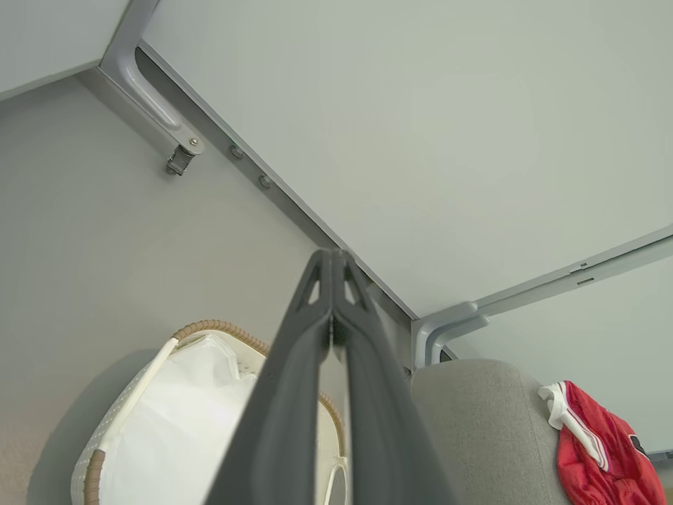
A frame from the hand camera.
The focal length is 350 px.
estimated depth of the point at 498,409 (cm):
59
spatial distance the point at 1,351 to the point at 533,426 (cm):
75
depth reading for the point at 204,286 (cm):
58
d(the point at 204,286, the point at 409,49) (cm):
53
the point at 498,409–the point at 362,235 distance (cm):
44
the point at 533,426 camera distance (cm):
57
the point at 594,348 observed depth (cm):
94
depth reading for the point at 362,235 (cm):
82
